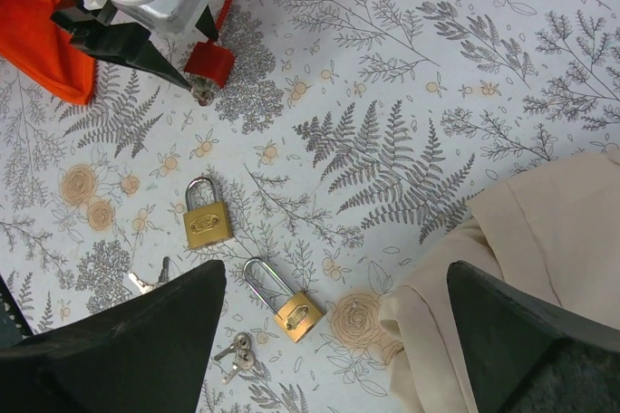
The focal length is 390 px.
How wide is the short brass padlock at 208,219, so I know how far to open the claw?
roughly 3.8cm

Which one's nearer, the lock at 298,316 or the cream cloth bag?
the cream cloth bag

